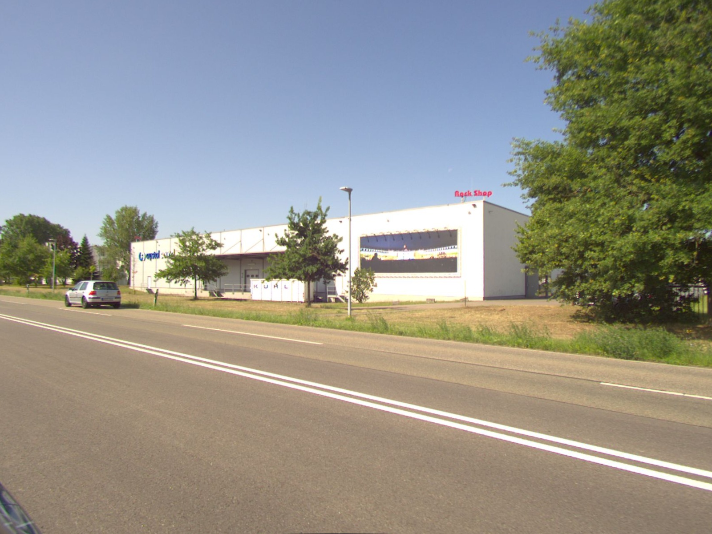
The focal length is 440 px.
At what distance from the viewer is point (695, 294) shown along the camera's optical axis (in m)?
18.3

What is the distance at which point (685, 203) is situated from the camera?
11.9 metres

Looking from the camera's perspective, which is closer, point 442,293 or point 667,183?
point 667,183

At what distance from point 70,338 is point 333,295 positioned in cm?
4014

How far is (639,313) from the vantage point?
19307 mm

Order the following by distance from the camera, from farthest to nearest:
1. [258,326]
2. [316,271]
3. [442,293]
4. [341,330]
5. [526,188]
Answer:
[442,293] > [316,271] > [526,188] > [258,326] > [341,330]

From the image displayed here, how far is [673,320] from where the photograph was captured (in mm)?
18739

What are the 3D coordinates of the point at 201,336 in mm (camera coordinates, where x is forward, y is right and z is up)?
(11408, -4016, -1753)

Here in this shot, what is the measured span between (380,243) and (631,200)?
108ft

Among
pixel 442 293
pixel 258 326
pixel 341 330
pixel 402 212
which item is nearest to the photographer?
pixel 341 330

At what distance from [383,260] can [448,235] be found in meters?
7.62

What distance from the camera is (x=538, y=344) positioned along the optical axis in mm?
10417

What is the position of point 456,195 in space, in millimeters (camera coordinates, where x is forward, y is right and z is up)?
(40934, 9187, 6385)

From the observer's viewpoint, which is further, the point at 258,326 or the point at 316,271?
the point at 316,271

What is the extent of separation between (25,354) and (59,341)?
1559mm

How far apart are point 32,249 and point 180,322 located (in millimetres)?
70843

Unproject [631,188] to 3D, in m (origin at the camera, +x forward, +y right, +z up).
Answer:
(13.52, 8.19, 2.28)

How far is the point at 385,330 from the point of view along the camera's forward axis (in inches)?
522

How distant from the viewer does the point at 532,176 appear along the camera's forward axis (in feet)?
61.9

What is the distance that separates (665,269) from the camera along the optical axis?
488 inches

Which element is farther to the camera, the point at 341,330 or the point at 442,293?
the point at 442,293

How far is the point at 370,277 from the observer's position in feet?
137

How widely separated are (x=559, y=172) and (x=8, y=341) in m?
16.7
